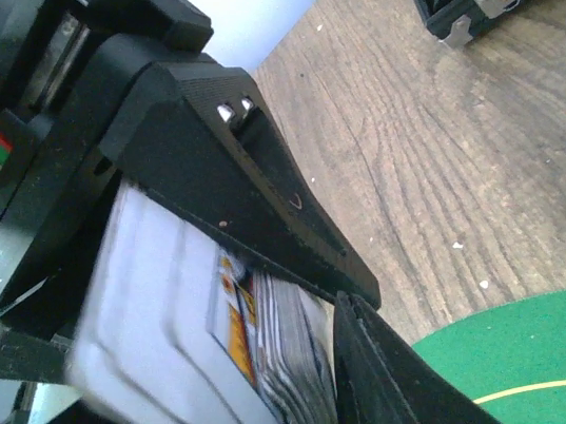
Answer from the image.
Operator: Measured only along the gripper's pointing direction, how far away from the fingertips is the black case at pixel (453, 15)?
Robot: Around 0.204 m
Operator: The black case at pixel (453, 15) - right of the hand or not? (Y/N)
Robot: Y
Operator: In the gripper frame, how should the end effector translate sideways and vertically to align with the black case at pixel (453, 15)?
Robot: Right by 0.113 m / up by 0.051 m
